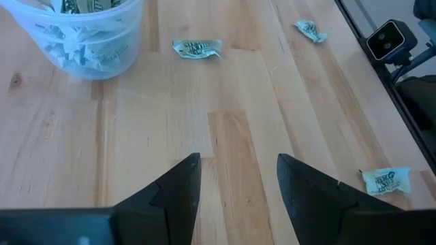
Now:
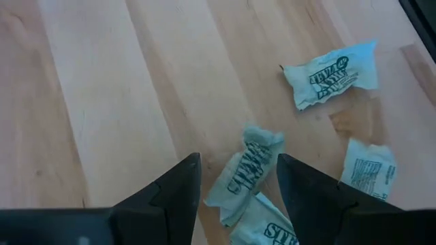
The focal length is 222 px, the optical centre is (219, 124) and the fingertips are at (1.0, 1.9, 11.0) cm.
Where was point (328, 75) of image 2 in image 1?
[383, 180]
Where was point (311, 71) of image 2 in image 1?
[375, 175]
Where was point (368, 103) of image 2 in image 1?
[405, 199]
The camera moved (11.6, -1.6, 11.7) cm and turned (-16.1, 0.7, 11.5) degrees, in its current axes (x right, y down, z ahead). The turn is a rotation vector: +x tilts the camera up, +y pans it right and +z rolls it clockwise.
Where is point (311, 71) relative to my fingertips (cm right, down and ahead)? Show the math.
In image 1: (375, 175)
Lens distortion: small
Corrected for the turn = (375, 175) rotated by (16.1, -0.7, -11.5) degrees = (371, 81)
Shift in x = 371 - 311 = 60 px
Pixels from centre = 371 - 219 = 152 px
Depth = (focal length * move right - pixels from centre * move ahead) / shift = (222 * 11.6 - 152 * 11.7) / 60 = (2575.2 - 1778.4) / 60 = 796.8 / 60 = 13.3 cm
Right of the camera = (x - centre x) * depth / focal length = (311 - 219) * 13.3 / 222 = 5.5 cm
Down from the camera = (y - centre y) * depth / focal length = (71 - 124) * 13.3 / 222 = -3.2 cm
From the fingertips = (right, down, depth) - fingertips = (5.5, -3.2, 13.3) - (1.0, 1.9, 11.0) = (4.5, -5.1, 2.3) cm
Would the fingertips close on that exact spot? no
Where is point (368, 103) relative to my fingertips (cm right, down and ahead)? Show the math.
In image 1: (405, 199)
Lens distortion: small
Corrected for the turn = (405, 199) rotated by (16.1, -0.7, -11.5) degrees = (400, 98)
Shift in x = 400 - 368 = 32 px
Pixels from centre = 400 - 219 = 181 px
Depth = (focal length * move right - pixels from centre * move ahead) / shift = (222 * 11.6 - 181 * 11.7) / 32 = (2575.2 - 2117.7) / 32 = 457.5 / 32 = 14.3 cm
Right of the camera = (x - centre x) * depth / focal length = (368 - 219) * 14.3 / 222 = 9.6 cm
Down from the camera = (y - centre y) * depth / focal length = (103 - 124) * 14.3 / 222 = -1.4 cm
From the fingertips = (right, down, depth) - fingertips = (9.6, -1.4, 14.3) - (1.0, 1.9, 11.0) = (8.6, -3.3, 3.3) cm
Would the fingertips close on that exact spot? no
